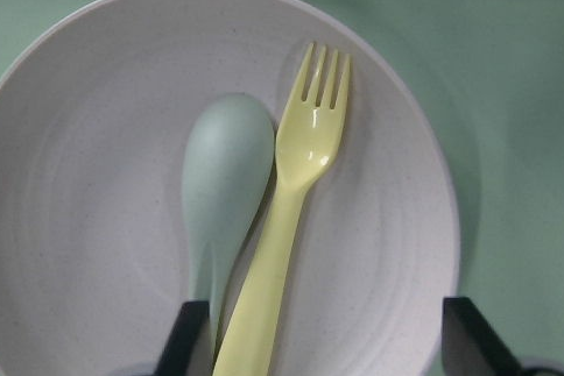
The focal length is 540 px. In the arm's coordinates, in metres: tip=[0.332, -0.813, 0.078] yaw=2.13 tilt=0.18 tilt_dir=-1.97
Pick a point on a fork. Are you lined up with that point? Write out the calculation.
Fork: pixel (311, 125)
Spot straight below the gripper: (331, 275)
Error right in the picture ~ -0.006 m
Error up in the picture ~ 0.062 m
Picture right, in the arm's axes = (cos(yaw), sin(yaw)) = (cos(2.13), sin(2.13)) = (-0.531, 0.848)
Picture up, in the arm's axes = (-sin(yaw), cos(yaw)) = (-0.848, -0.531)
Move = error right * picture right + error up * picture up = -0.006 * (-0.531, 0.848) + 0.062 * (-0.848, -0.531) = (-0.049, -0.038) m
New position = tip + move = (0.332, -0.813) + (-0.049, -0.038) = (0.283, -0.851) m
Distance to move = sqrt((-0.049)**2 + (-0.038)**2) = 0.062 m
Lined up (within 0.02 m)? 0.062 >= 0.02, so no
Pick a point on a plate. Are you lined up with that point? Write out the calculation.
Plate: pixel (73, 262)
Spot straight below the gripper: (331, 275)
Error right in the picture ~ -0.111 m
Error up in the picture ~ 0.005 m
Picture right, in the arm's axes = (cos(yaw), sin(yaw)) = (cos(2.13), sin(2.13)) = (-0.531, 0.848)
Picture up, in the arm's axes = (-sin(yaw), cos(yaw)) = (-0.848, -0.531)
Move = error right * picture right + error up * picture up = -0.111 * (-0.531, 0.848) + 0.005 * (-0.848, -0.531) = (0.055, -0.097) m
New position = tip + move = (0.332, -0.813) + (0.055, -0.097) = (0.387, -0.910) m
Distance to move = sqrt(0.055**2 + (-0.097)**2) = 0.112 m
Lined up (within 0.02 m)? 0.112 >= 0.02, so no
